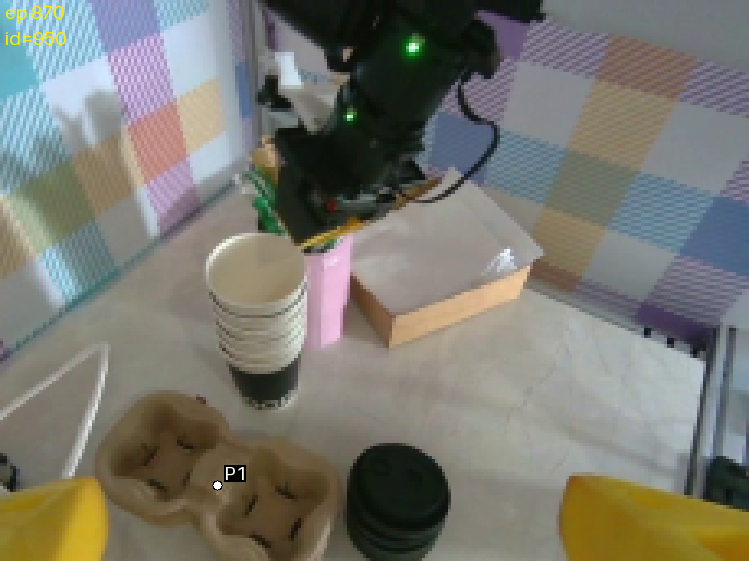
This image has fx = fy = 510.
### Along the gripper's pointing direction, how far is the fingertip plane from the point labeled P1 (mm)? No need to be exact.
254mm

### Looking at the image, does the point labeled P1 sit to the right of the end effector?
no

